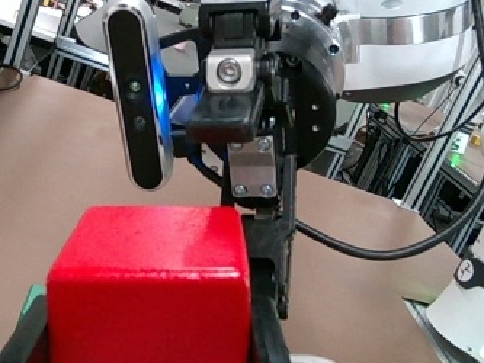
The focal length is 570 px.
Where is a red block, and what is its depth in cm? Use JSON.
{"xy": [148, 289], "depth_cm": 12.9}
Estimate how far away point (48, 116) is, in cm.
131.3
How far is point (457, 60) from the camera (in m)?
0.369
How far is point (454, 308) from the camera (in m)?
0.948
